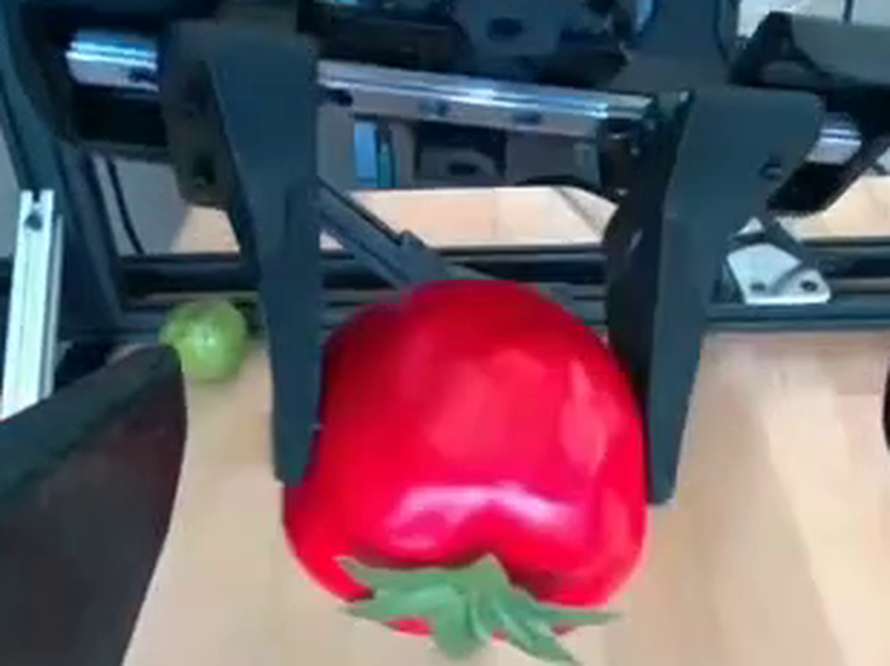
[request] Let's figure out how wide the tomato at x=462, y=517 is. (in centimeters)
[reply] 5.5 centimeters
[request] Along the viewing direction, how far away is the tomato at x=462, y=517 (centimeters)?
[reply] 14.0 centimeters
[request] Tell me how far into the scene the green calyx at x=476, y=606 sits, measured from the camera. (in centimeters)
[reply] 13.9 centimeters
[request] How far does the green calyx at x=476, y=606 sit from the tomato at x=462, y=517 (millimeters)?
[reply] 13 millimeters
